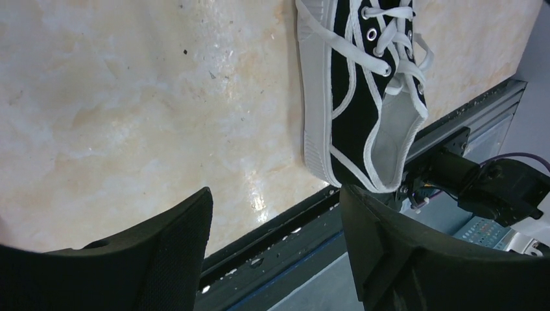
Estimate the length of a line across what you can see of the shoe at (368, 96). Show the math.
Actual span ≈ 10.1 cm
Endpoints: (304, 96), (423, 96)
Apparent span = 423 − 304 = 119 px
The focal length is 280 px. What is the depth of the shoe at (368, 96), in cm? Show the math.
Distance = focal length × actual span / apparent span = 280 × 10.1 / 119 = 23.8 cm
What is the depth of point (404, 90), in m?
0.23
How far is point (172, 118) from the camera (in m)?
0.21
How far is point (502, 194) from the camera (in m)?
0.37
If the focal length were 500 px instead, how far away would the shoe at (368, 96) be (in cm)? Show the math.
Distance = focal length × actual span / apparent span = 500 × 10.1 / 119 = 42.4 cm
